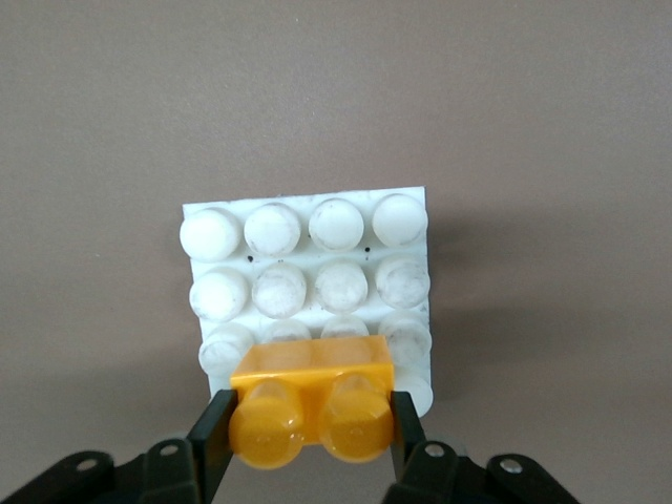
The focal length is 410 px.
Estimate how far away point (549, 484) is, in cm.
9.8
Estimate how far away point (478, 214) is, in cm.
22.3
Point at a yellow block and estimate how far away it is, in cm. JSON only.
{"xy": [311, 391], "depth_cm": 15.5}
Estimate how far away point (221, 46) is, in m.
0.203
